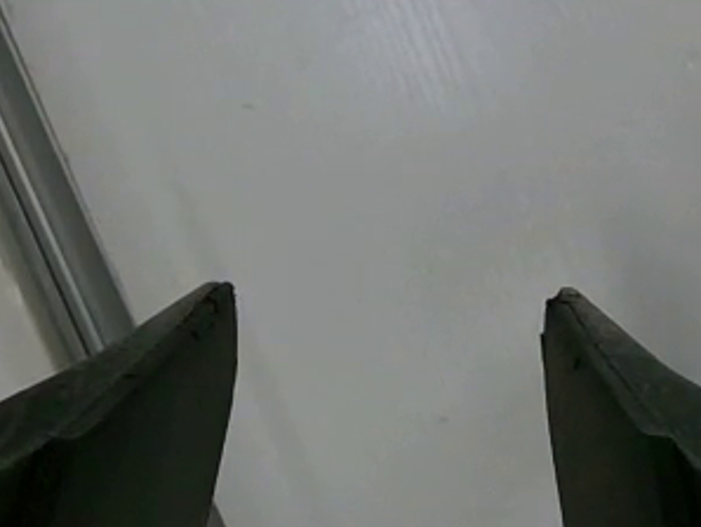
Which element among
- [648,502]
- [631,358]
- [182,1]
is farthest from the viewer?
[182,1]

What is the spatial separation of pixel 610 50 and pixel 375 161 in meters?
0.100

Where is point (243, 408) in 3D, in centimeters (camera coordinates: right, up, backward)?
(-4.7, -6.3, -42.0)

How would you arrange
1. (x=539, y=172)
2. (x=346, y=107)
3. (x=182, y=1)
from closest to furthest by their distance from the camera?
(x=539, y=172), (x=346, y=107), (x=182, y=1)

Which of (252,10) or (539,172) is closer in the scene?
(539,172)

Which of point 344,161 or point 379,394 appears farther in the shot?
point 379,394

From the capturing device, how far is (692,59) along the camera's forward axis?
27.9 cm

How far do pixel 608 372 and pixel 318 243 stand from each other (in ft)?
0.899

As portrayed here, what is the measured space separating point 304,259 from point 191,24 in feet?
0.349

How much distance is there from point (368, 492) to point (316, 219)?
0.387ft

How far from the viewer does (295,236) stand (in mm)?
378

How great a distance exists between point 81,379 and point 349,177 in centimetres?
25.8

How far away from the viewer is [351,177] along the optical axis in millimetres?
356

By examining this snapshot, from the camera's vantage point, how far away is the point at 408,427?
376mm

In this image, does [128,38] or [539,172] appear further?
[128,38]

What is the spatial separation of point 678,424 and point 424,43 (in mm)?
255

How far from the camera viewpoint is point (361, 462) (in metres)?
0.394

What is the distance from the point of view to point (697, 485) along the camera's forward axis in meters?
0.072

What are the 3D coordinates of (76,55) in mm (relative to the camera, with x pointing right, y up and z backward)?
(-121, 93, -413)

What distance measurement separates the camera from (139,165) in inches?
16.22

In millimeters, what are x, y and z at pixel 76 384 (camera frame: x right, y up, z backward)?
(-29, -13, -104)

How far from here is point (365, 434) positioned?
15.29 inches

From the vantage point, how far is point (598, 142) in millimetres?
302
